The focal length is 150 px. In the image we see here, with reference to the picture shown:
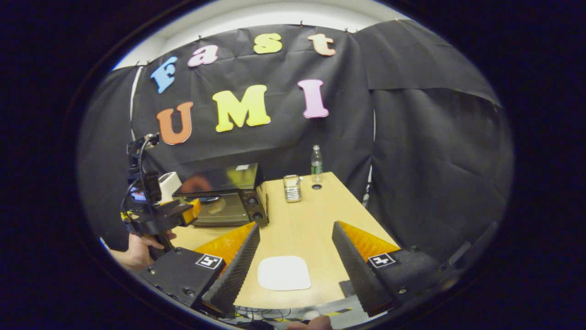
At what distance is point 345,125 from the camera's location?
926mm

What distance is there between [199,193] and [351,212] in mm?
579

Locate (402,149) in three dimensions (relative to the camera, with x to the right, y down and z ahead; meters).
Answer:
(0.668, -0.137, 0.704)

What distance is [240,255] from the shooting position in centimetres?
8.3

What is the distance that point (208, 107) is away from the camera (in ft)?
2.413

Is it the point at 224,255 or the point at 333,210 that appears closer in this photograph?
the point at 224,255

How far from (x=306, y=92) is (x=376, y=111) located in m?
0.523

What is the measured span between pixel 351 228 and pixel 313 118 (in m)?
0.880

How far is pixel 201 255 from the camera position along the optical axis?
65 mm

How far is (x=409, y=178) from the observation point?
67.8 centimetres

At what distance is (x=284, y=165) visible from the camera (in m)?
0.962

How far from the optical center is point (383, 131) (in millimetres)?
839

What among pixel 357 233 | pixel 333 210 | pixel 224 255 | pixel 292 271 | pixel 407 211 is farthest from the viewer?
pixel 407 211

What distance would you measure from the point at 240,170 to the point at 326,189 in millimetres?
427

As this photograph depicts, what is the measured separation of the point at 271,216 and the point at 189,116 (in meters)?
0.854

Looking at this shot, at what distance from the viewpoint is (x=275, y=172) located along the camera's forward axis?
966mm

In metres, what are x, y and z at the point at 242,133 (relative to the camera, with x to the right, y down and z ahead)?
(-0.318, -0.254, 0.855)

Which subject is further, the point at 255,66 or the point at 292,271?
the point at 255,66

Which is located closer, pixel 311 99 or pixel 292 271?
pixel 292 271

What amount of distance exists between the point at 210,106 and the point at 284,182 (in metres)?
0.712

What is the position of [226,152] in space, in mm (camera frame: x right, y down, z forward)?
(-434, -117, 869)

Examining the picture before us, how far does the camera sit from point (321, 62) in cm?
74.8

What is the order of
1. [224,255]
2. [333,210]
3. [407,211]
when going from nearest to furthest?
[224,255]
[333,210]
[407,211]
